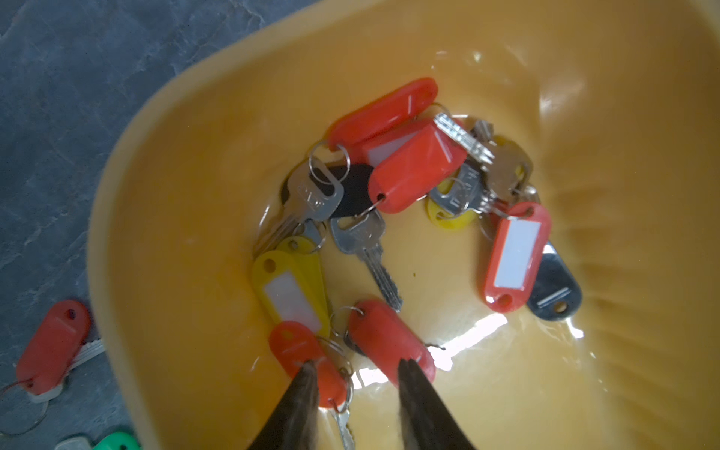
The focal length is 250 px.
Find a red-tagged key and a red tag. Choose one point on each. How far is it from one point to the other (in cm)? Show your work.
Red-tagged key: pixel (381, 333), depth ≈ 11.5 cm
Red tag: pixel (296, 347), depth ≈ 11.4 cm
Offset across the image ≈ 3.9 cm
Depth offset = 11.5 − 11.4 = 0.1 cm
Distance = √(offset across the image² + depth offset²) = √(3.9² + 0.1²) = 3.9 cm
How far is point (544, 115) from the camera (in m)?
0.101
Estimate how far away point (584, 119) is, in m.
0.090
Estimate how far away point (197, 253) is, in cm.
8.7
